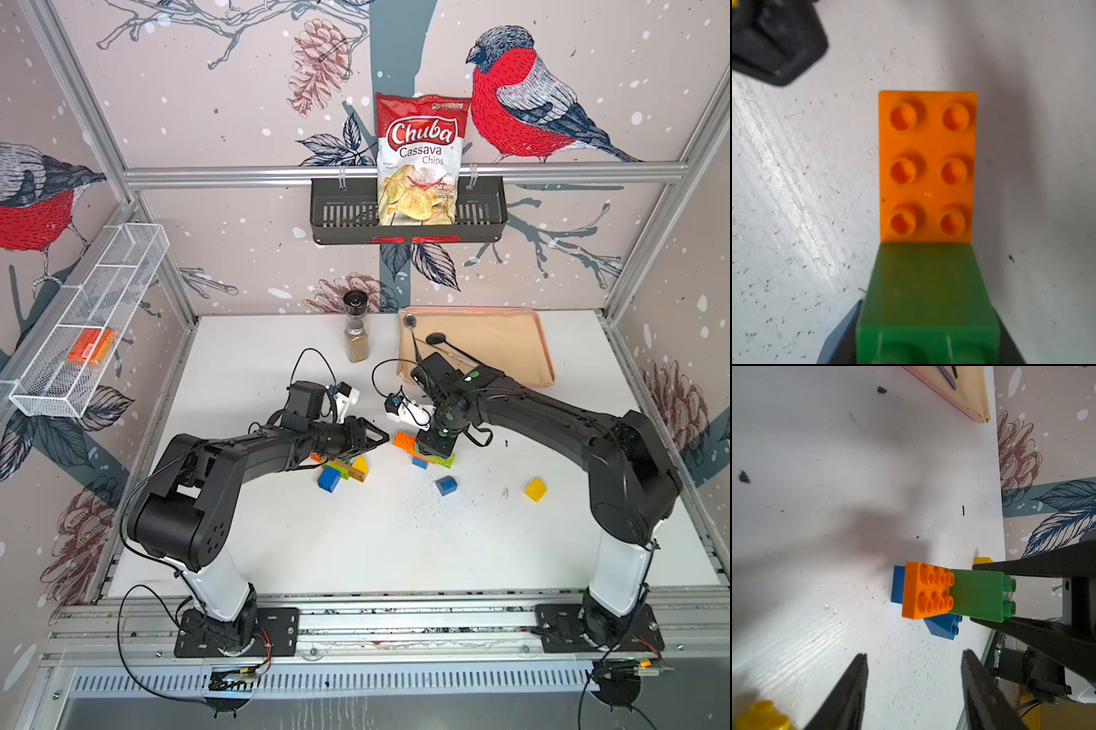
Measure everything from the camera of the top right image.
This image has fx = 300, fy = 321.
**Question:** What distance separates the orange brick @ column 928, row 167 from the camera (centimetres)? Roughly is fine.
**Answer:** 9 centimetres.

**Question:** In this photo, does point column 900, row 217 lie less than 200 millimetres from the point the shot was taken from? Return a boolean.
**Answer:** True

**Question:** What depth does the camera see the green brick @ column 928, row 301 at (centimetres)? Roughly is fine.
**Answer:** 7 centimetres.

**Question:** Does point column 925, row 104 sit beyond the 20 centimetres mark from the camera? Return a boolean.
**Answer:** False

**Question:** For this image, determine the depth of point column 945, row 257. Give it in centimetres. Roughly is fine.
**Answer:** 9 centimetres.

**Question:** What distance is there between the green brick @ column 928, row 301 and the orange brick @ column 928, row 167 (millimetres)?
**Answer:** 35 millimetres.

